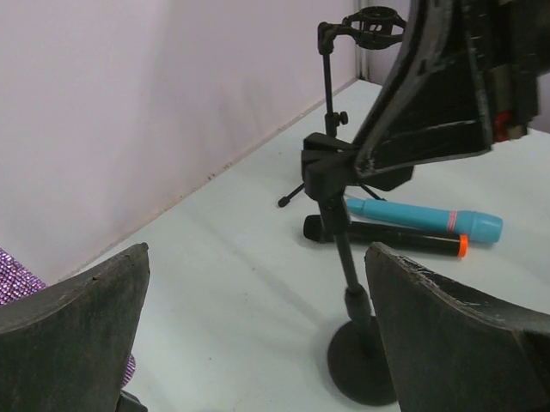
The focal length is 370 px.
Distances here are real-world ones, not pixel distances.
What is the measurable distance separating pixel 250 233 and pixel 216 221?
78mm

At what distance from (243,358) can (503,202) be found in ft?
1.576

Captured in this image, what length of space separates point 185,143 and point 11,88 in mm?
306

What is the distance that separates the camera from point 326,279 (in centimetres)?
57.0

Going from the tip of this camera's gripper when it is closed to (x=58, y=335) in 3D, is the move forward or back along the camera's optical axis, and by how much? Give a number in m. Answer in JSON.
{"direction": "back", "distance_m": 0.068}

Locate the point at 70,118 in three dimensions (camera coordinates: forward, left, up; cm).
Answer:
(57.0, 32.3, 14.0)

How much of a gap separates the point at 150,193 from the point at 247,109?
0.906ft

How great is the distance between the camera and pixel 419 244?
1.840 feet

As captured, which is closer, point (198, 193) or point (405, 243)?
point (405, 243)

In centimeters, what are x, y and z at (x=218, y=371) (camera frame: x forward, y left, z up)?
(49.6, 7.7, -22.4)

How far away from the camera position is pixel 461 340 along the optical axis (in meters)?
0.080

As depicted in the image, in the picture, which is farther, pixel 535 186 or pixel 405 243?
pixel 535 186

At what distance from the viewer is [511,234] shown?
0.571 meters

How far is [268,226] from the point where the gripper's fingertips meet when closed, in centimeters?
52.1

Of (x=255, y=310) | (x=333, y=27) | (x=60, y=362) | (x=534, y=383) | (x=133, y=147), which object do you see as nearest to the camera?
(x=534, y=383)

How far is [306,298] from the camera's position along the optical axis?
55.4cm

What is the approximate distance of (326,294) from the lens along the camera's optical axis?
551 mm

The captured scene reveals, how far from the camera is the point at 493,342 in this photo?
0.069 m

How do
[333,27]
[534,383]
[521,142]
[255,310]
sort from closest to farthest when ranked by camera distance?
[534,383]
[333,27]
[255,310]
[521,142]

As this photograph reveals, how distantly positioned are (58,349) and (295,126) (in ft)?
2.719

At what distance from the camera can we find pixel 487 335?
71 mm

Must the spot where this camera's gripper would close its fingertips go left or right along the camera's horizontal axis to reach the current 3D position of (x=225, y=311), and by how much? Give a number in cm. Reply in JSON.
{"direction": "left", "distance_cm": 6.8}

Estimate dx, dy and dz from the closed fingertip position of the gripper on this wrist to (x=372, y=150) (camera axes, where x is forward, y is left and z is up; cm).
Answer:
(9.5, -7.1, 5.5)

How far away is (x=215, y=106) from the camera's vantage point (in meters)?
0.748

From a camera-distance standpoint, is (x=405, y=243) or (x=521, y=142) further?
(x=521, y=142)

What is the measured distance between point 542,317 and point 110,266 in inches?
4.40

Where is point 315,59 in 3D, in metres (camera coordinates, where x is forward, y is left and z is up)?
(0.888, -0.097, 0.351)
